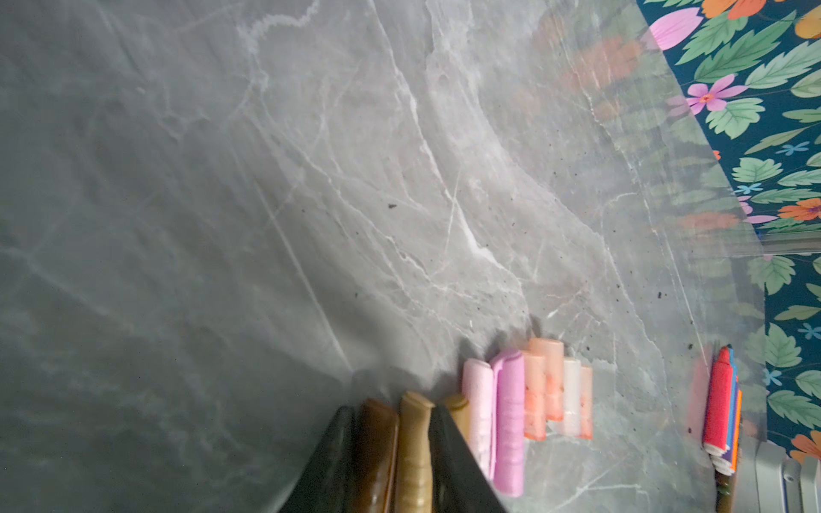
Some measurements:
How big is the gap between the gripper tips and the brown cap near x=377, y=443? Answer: 6 mm.
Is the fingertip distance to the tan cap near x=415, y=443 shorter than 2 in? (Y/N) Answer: Y.
